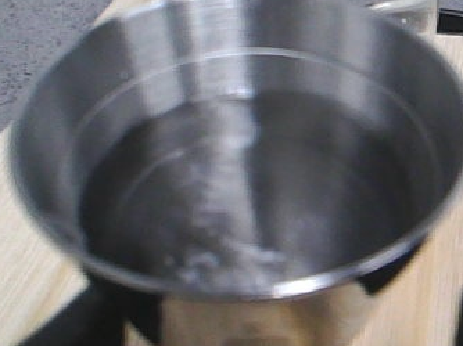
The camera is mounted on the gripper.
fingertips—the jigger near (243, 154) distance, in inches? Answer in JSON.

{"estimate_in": 1.3}

